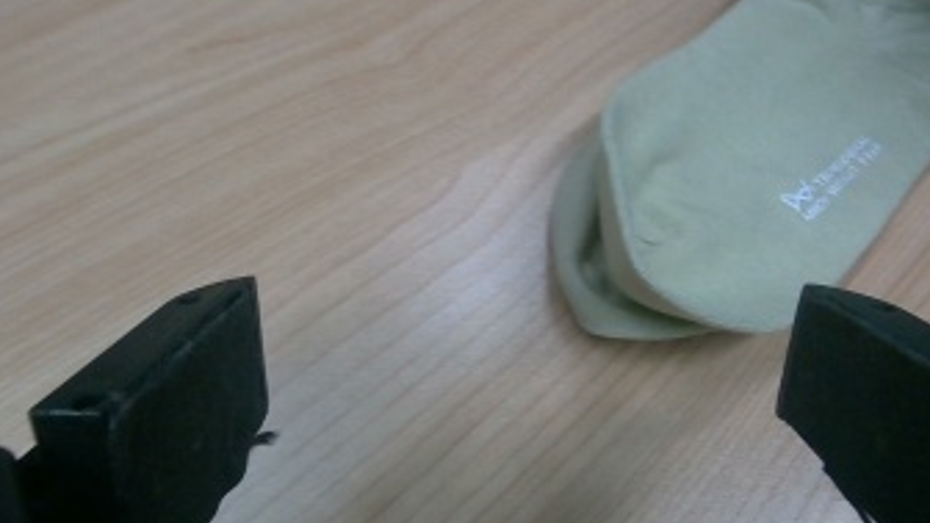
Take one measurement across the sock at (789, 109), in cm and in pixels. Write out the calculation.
True size ≈ 8.1 cm
Edges: (713, 23), (887, 220)
Size in pixels = √((887 - 713)² + (220 - 23)²) = 263 px
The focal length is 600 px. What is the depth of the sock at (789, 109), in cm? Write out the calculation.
Depth = focal length · true size / size in pixels = 600 · 8.1 / 263 = 18.5 cm
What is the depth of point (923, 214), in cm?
17.5
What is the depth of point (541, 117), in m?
0.189
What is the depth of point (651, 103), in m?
0.174
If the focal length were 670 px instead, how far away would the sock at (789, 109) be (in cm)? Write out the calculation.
Depth = focal length · true size / size in pixels = 670 · 8.1 / 263 = 20.6 cm
